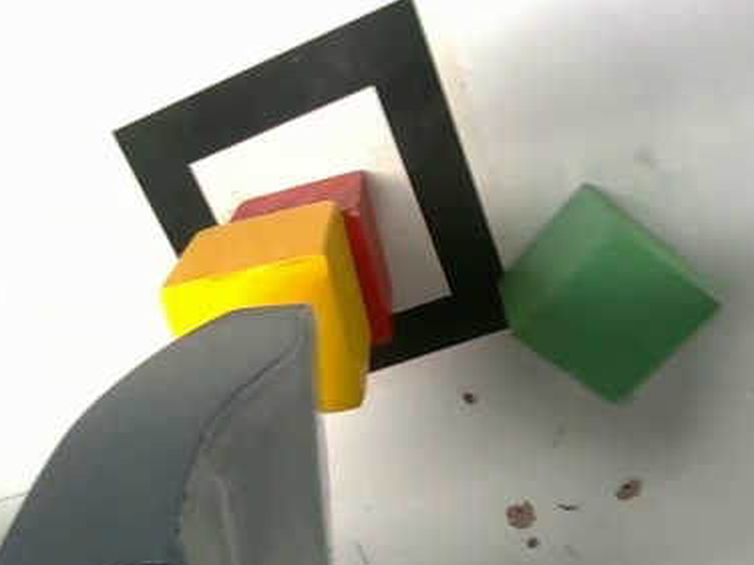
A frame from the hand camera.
Prompt: Is the width of the green cube at [604, 302] under 30 mm? (yes/no)
Response: no

Prompt: What camera-frame translation would place the green cube at [604, 302] exactly where the red cube at [358, 208] is (left/right, up/down, forward/back)? (in millimetres) Use signs: + is right and down and forward.
Response: [-66, -25, -1]

Prompt: Imagine sliding the green cube at [604, 302] to where the yellow cube at [292, 254] is: how far left/right, up/down and forward/back does it go, by the camera's axes? (in millimetres) Positive means right and down and forward.
Response: [-83, -7, -35]

